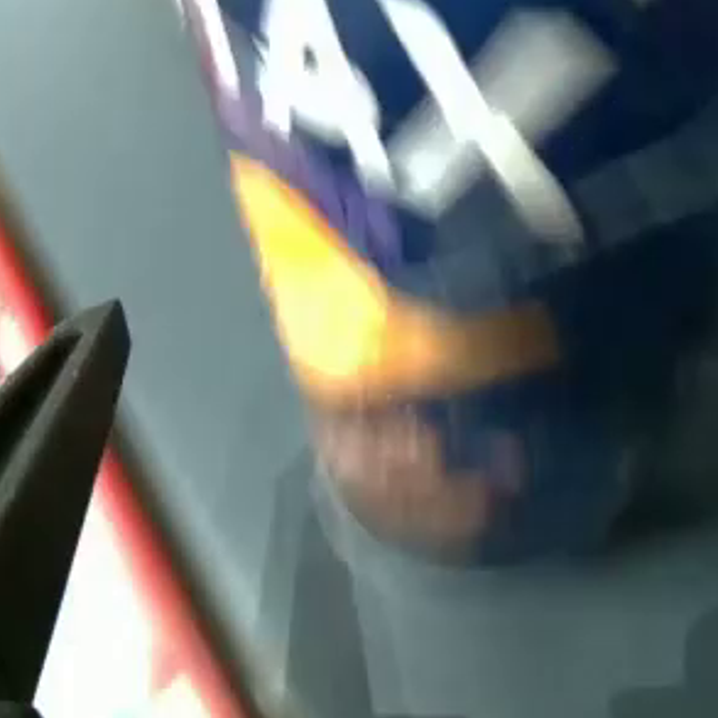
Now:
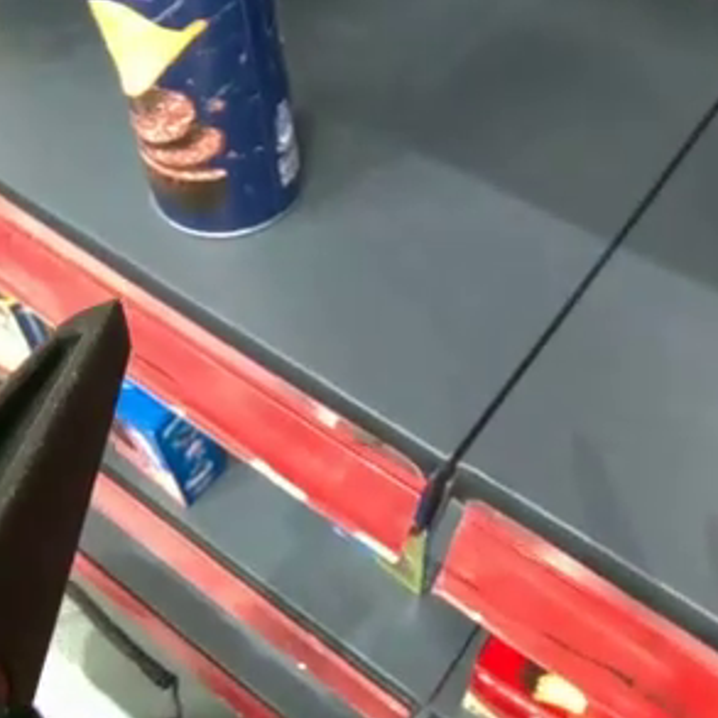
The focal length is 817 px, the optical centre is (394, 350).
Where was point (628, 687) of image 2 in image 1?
out of view
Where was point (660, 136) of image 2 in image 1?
out of view
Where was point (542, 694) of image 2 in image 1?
out of view
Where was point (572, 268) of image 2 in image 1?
out of view
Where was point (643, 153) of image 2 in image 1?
out of view
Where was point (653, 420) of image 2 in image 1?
out of view
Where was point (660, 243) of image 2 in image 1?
out of view
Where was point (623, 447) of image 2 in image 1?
out of view
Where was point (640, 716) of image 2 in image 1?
out of view
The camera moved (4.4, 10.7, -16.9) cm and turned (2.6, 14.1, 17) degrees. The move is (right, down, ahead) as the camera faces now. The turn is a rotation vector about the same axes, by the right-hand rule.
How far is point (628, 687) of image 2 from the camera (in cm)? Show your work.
Match in image 1: out of view, so can't triangulate
Depth by eye ≈ 25.8 cm
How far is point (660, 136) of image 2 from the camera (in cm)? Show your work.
Match in image 1: out of view, so can't triangulate
Depth by eye ≈ 37.2 cm
